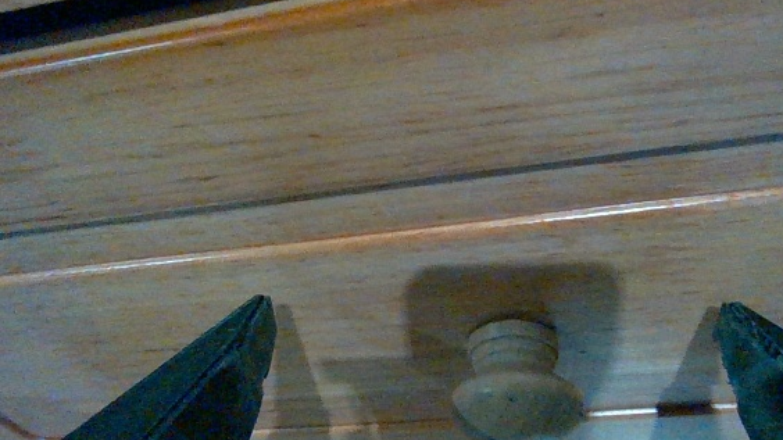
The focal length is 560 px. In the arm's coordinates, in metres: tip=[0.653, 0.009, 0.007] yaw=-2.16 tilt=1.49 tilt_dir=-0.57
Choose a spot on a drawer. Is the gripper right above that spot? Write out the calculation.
Drawer: pixel (444, 99)
Going straight down, the gripper lands at: (492, 320)
Offset right in the image ~ 0.001 m
Offset up in the image ~ -0.001 m
Image right, in the arm's axes = (cos(yaw), sin(yaw)) = (cos(-2.16), sin(-2.16)) = (-0.556, -0.831)
Image up, in the arm's axes = (-sin(yaw), cos(yaw)) = (0.831, -0.556)
Move = offset right * image right + offset up * image up = 0.001 * (-0.556, -0.831) + (-0.001) * (0.831, -0.556) = (-0.001, 0.000) m
Goal = tip + move = (0.653, 0.009) + (-0.001, 0.000) = (0.652, 0.009) m
Length of the move = sqrt((-0.001)**2 + 0.000**2) = 0.001 m
Lined up (within 0.02 m)? 0.001 < 0.02, so yes
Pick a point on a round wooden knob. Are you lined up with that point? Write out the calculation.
Round wooden knob: pixel (517, 379)
Going straight down, the gripper lands at: (492, 320)
Offset right in the image ~ 0.003 m
Offset up in the image ~ -0.008 m
Image right, in the arm's axes = (cos(yaw), sin(yaw)) = (cos(-2.16), sin(-2.16)) = (-0.556, -0.831)
Image up, in the arm's axes = (-sin(yaw), cos(yaw)) = (0.831, -0.556)
Move = offset right * image right + offset up * image up = 0.003 * (-0.556, -0.831) + (-0.008) * (0.831, -0.556) = (-0.008, 0.002) m
Goal = tip + move = (0.653, 0.009) + (-0.008, 0.002) = (0.645, 0.011) m
Length of the move = sqrt((-0.008)**2 + 0.002**2) = 0.008 m
Lined up (within 0.02 m)? 0.008 < 0.02, so yes
